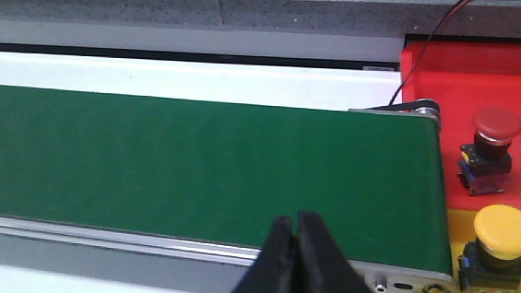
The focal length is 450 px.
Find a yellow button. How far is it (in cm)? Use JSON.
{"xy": [504, 229], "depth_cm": 29.4}
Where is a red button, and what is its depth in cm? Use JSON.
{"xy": [496, 123], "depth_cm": 37.2}
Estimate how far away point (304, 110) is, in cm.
41.3
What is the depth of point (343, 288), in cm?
7.8
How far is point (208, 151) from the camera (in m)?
0.38
